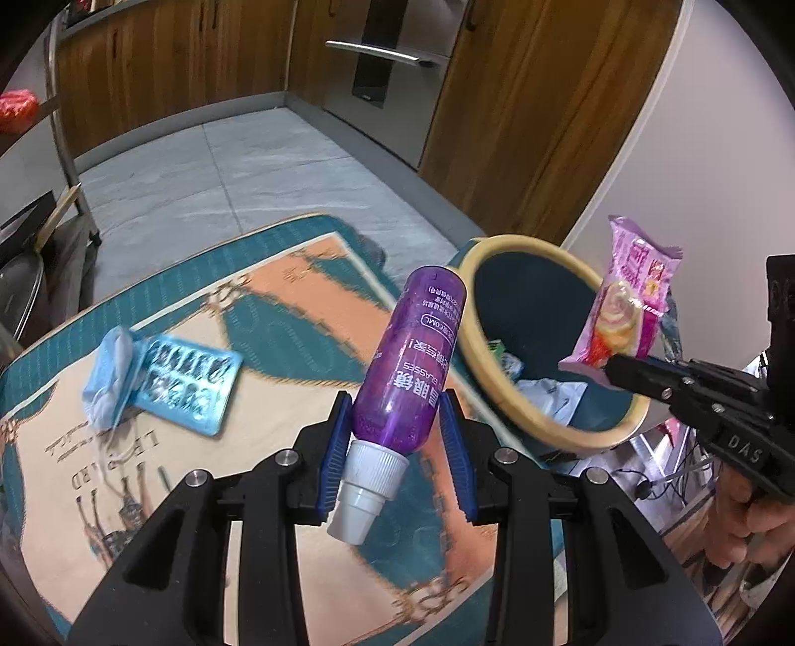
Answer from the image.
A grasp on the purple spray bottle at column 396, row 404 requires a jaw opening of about 2.9 centimeters.
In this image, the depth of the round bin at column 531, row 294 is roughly 38.6 centimeters.
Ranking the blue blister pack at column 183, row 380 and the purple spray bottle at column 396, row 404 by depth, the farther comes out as the blue blister pack.
